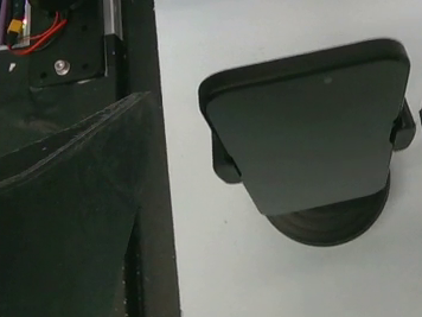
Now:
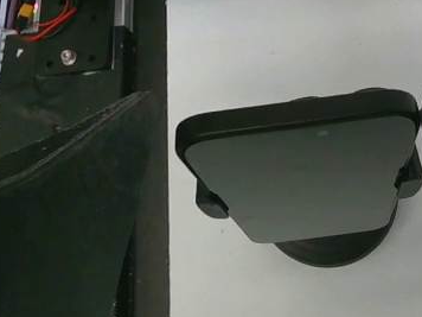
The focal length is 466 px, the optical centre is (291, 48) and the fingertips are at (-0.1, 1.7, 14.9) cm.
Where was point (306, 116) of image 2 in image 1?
[313, 64]
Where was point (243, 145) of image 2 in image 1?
[257, 100]
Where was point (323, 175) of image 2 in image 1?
[325, 129]
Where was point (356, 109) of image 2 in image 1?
[356, 56]
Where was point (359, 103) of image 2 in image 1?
[359, 51]
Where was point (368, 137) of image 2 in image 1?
[364, 85]
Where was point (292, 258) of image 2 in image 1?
[293, 239]
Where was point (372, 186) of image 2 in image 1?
[370, 141]
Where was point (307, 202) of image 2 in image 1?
[310, 162]
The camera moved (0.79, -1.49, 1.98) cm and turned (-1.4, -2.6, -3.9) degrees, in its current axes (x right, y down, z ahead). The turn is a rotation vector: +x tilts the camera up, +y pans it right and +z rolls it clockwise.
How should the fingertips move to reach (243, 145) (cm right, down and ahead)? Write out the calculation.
Same point in image 1: (257, 100)
Lens distortion: small
Without the rotation = (257, 100) rotated by (1.4, 2.6, 3.9) degrees = (275, 87)
Disparity in y = 87 − 145 = -58 px
Pixels from centre = 87 − 48 = 39 px
Depth = (focal length × move down − pixels from centre × move ahead) / disparity = (466 × (-1.49) − 39 × 1.98) / (-58) = (-694.34 − 77.22) / (-58) = -771.56 / (-58) = 13.3 cm
Right of the camera = (x − centre x) × depth / focal length = (243 − 291) × 13.3 / 466 = -1.4 cm
Down from the camera = (y − centre y) × depth / focal length = (145 − 48) × 13.3 / 466 = 2.8 cm
Offset = (right, down, depth) − fingertips = (-1.4, 2.8, 13.3) − (-0.1, 1.7, 14.9) = (-1.3, 1.1, -1.6) cm
Between the fingers? yes
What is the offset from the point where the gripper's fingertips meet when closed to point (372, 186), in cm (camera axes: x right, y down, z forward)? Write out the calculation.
Same point in image 1: (370, 141)
Lens distortion: small
Without the rotation = (370, 141) rotated by (1.4, 2.6, 3.9) degrees = (385, 136)
Disparity in y = 136 − 186 = -50 px
Pixels from centre = 136 − 48 = 88 px
Depth = (focal length × move down − pixels from centre × move ahead) / disparity = (466 × (-1.49) − 88 × 1.98) / (-50) = (-694.34 − 174.24) / (-50) = -868.58 / (-50) = 17.4 cm
Right of the camera = (x − centre x) × depth / focal length = (372 − 291) × 17.4 / 466 = 3.0 cm
Down from the camera = (y − centre y) × depth / focal length = (186 − 48) × 17.4 / 466 = 5.2 cm
Offset = (right, down, depth) − fingertips = (3.0, 5.2, 17.4) − (-0.1, 1.7, 14.9) = (3.1, 3.5, 2.5) cm
Between the fingers? no
